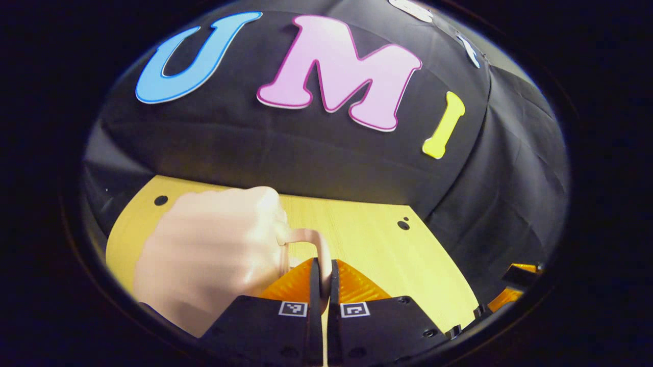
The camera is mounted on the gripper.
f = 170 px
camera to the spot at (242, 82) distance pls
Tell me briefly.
I'd say 22.6 cm.
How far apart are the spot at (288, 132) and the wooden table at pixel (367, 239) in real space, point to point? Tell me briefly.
It comes to 37.7 cm.
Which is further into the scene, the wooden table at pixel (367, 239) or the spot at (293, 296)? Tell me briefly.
The wooden table at pixel (367, 239) is the farther one.
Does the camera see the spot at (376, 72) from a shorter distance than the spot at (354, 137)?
Yes
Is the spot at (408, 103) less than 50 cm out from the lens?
Yes
